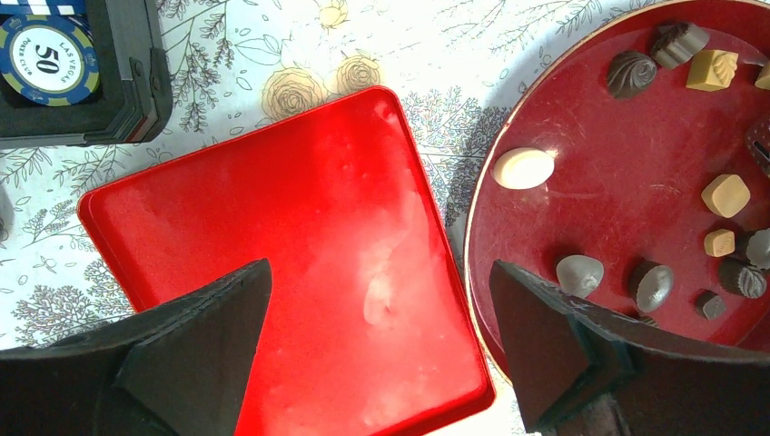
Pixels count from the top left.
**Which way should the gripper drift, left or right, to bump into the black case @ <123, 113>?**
left

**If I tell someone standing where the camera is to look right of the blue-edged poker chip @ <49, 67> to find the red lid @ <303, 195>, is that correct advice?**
yes

